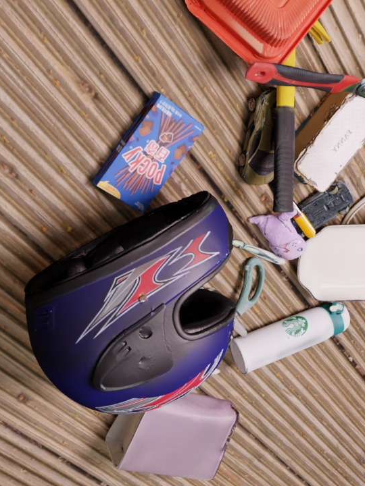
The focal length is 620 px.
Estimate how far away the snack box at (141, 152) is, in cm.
88.1
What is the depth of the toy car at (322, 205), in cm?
105.3
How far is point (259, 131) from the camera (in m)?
0.93
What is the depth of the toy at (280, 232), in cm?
103.4
